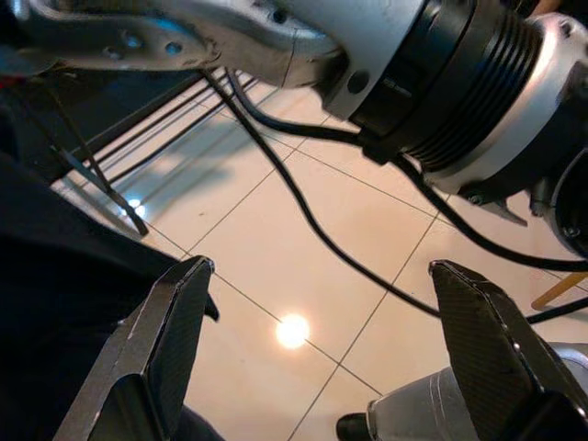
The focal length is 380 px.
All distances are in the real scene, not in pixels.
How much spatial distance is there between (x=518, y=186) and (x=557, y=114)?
0.03 metres

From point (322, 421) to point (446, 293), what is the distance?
32.88 inches

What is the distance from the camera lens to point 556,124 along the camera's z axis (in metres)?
0.12

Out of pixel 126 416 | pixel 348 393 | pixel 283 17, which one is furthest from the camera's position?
pixel 348 393

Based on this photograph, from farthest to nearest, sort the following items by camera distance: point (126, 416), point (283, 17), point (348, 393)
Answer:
point (348, 393)
point (283, 17)
point (126, 416)

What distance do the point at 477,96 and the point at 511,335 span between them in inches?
3.15

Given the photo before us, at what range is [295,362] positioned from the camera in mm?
870

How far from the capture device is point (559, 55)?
0.12 m

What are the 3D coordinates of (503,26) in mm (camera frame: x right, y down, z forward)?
(65, -62, 117)

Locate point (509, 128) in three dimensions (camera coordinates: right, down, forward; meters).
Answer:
(0.071, -0.031, 0.124)

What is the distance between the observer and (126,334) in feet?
0.24

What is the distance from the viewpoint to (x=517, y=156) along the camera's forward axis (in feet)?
0.42

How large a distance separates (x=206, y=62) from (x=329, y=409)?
33.69 inches

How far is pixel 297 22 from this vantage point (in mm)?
113

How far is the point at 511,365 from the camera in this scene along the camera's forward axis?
7.3cm

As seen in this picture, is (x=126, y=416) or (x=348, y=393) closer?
(x=126, y=416)

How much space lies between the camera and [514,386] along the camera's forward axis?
0.07 meters

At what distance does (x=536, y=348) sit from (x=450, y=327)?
0.087ft

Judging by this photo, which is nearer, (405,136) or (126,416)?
(126,416)

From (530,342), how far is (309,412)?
33.72 inches

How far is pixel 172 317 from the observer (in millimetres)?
79

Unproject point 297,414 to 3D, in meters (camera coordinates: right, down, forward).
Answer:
(-0.002, 0.435, 0.824)

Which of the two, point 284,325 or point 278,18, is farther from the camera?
point 284,325
